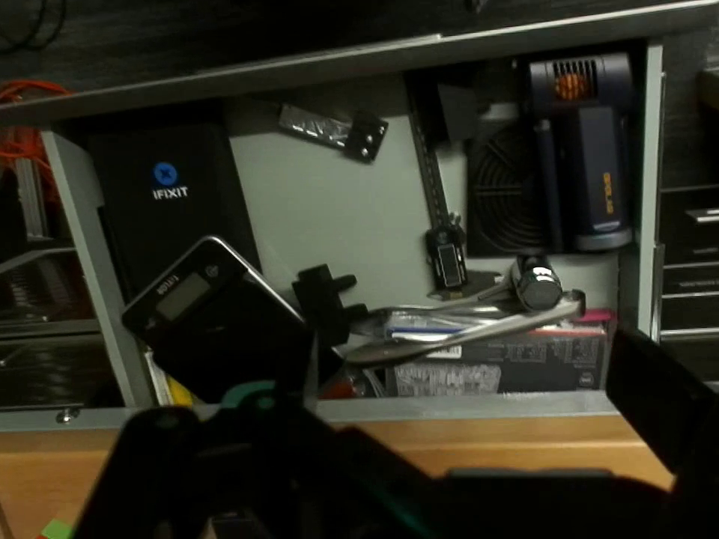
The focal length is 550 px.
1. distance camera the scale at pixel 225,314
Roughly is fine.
544 mm.
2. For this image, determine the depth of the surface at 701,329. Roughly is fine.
540 mm.
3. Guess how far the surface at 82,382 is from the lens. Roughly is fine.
618 mm.
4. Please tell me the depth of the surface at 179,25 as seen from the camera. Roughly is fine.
1280 mm.
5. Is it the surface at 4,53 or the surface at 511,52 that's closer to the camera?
The surface at 511,52.
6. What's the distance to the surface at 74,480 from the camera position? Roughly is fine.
496 mm.
